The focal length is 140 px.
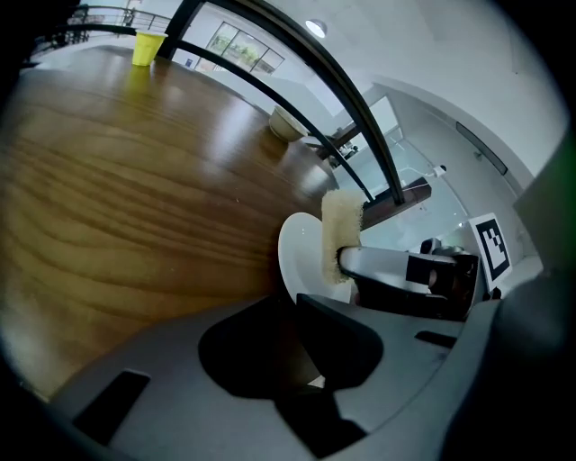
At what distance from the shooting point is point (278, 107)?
0.945 ft

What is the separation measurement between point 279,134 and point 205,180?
266 mm

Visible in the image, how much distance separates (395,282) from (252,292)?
0.116 m

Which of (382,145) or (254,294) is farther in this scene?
(382,145)

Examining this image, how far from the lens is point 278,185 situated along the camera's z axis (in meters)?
0.209

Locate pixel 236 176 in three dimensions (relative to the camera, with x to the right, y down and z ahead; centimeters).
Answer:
(-6.1, -6.4, 15.3)

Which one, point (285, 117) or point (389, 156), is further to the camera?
point (389, 156)

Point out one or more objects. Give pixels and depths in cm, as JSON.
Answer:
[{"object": "plate", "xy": [296, 257], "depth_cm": 16.6}]

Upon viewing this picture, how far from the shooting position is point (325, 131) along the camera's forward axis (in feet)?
5.984

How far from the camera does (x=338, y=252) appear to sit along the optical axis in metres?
0.117

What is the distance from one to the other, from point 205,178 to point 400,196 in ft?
4.280

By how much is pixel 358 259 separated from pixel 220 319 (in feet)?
0.342

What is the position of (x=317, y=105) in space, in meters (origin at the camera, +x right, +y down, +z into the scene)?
(0.402, -1.678, 1.446)

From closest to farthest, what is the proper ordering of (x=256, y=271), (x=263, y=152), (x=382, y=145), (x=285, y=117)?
1. (x=256, y=271)
2. (x=263, y=152)
3. (x=285, y=117)
4. (x=382, y=145)

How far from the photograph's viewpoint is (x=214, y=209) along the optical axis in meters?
0.117

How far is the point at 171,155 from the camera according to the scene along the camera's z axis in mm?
101

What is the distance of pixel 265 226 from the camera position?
154 millimetres

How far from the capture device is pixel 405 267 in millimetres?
82
